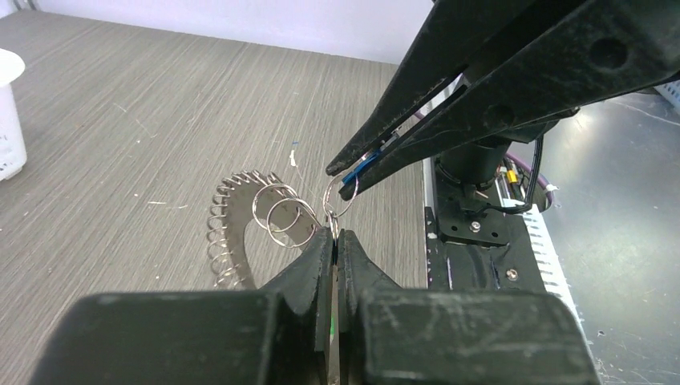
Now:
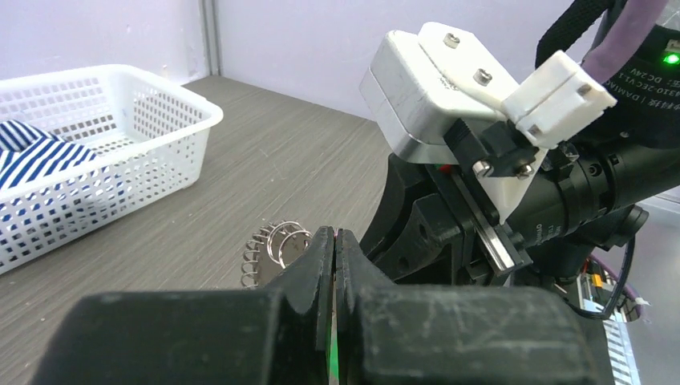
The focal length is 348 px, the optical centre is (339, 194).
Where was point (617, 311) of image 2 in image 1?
[533, 204]
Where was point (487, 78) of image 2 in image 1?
moved
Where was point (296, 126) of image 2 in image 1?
[158, 65]
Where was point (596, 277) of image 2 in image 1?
[510, 173]
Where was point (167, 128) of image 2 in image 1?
out of view
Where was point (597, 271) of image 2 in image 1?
[511, 167]
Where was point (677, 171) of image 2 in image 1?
moved
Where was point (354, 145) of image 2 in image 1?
[236, 77]
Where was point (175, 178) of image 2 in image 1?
out of view
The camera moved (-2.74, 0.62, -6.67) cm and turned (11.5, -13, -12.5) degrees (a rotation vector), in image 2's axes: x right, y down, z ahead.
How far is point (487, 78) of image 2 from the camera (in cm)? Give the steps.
Match in image 1: it moved, so can't triangulate
Depth by eye ≈ 10.2 cm
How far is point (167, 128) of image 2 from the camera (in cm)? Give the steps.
Match in image 1: out of view, so can't triangulate
Depth by eye ≈ 50.3 cm
